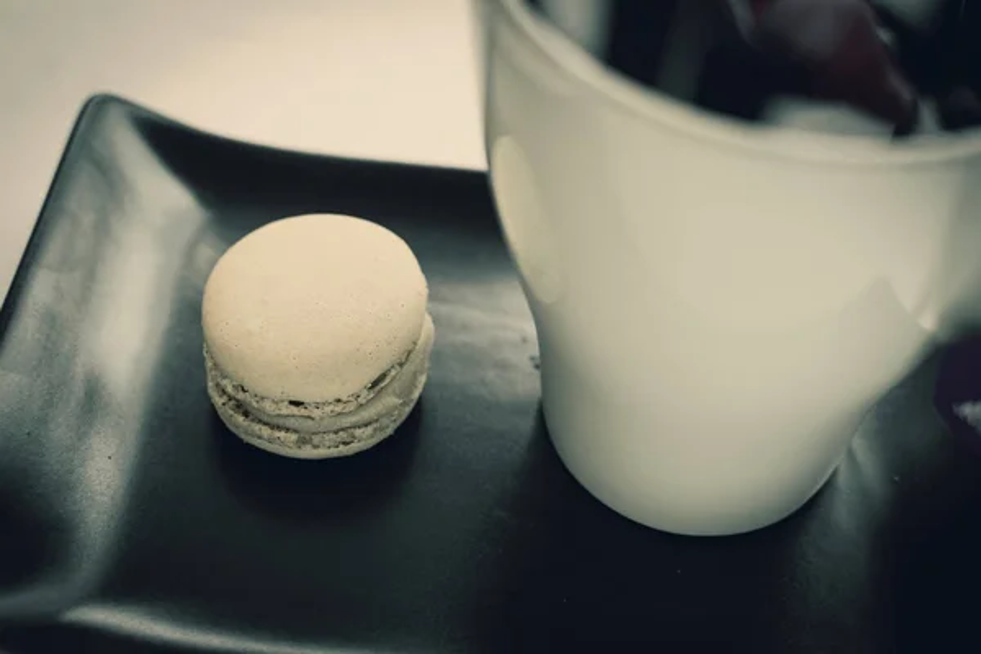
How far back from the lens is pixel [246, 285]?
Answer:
341mm
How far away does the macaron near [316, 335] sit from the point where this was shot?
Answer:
333mm
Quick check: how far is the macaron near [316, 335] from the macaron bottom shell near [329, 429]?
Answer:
19mm
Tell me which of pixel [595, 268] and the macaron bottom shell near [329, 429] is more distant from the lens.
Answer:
the macaron bottom shell near [329, 429]
